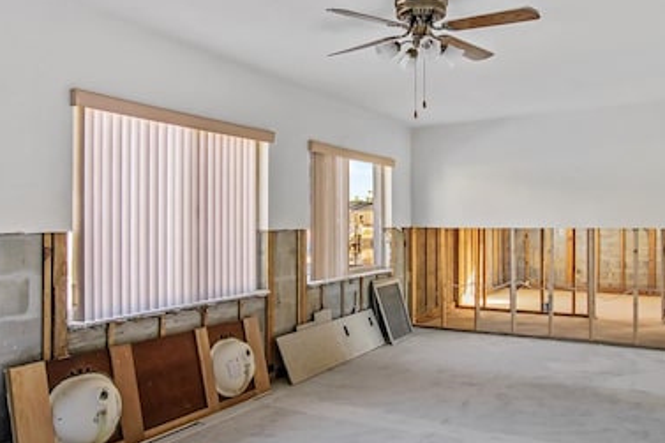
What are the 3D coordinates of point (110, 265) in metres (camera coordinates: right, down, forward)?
(-1.42, 0.28, 3.76)

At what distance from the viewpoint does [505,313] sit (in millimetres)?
8689

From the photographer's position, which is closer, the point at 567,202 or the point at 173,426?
the point at 173,426

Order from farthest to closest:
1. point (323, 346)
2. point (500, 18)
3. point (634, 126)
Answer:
point (634, 126)
point (323, 346)
point (500, 18)

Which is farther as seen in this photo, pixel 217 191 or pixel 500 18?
pixel 217 191

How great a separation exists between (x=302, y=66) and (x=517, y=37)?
167 cm

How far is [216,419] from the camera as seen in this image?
4.16 m

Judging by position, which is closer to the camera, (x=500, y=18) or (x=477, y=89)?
(x=500, y=18)

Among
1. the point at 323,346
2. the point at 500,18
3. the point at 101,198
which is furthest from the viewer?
the point at 323,346

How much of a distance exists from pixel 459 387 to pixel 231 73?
3.19 m

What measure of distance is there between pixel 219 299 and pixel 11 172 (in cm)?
192

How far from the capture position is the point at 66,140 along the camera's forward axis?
3430mm

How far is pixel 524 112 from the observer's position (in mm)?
7015

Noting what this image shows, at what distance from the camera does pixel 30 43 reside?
128 inches

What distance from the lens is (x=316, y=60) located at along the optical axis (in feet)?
15.6

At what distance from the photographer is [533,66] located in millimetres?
4997

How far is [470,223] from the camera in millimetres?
7713

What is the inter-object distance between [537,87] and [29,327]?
478 centimetres

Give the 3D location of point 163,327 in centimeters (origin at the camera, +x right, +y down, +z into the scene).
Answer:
(-119, 74, 414)

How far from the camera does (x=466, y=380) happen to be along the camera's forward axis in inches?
209

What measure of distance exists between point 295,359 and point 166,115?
2.45 metres

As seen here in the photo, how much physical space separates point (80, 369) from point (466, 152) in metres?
5.54

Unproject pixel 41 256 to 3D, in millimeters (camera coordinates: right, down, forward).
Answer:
(-1646, 199, 3312)
